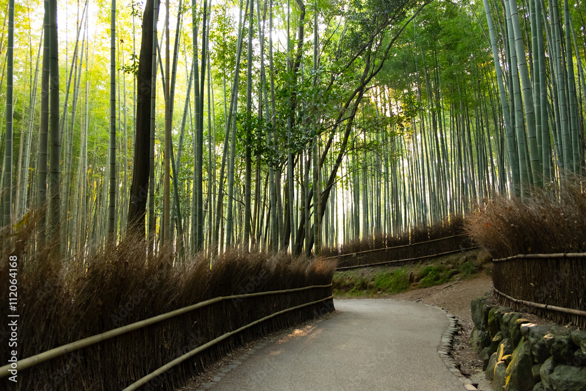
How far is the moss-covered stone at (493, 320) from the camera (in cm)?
330.3
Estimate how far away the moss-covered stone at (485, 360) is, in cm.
323.8
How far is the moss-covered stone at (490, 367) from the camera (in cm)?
292.8
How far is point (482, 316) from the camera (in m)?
4.000
